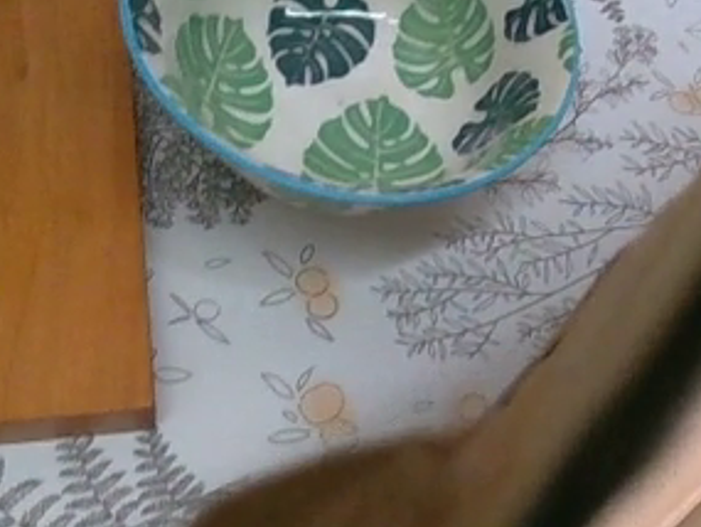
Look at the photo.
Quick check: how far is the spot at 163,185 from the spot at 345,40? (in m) 0.074
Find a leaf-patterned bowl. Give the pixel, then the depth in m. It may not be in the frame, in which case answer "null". 348,13, 0.310 m
